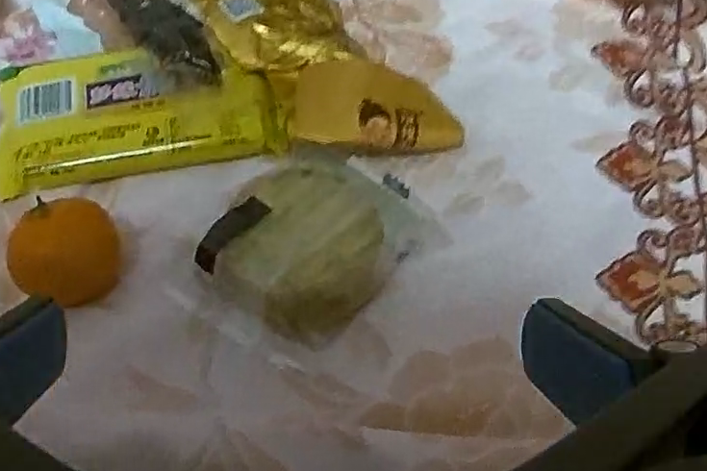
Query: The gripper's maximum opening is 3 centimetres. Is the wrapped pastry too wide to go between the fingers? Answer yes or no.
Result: yes
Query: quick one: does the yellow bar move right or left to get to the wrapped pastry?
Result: right
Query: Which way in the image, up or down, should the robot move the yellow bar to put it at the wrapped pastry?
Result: down
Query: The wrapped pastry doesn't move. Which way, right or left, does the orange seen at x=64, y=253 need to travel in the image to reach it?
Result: right
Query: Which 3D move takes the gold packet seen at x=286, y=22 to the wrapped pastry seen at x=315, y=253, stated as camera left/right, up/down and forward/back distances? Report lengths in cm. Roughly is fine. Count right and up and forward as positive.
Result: [1, -7, -6]
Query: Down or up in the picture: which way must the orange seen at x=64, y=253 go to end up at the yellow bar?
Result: up
